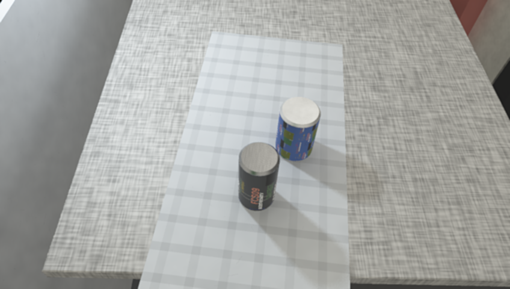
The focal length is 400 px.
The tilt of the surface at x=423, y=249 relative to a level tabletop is 0°.
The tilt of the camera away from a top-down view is 38°.
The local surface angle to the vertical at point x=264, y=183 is 0°.
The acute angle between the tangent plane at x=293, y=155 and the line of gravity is 0°.
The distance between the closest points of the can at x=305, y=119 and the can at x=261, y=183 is 6.6 centimeters.
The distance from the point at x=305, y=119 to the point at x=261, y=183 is 14.6 centimeters.
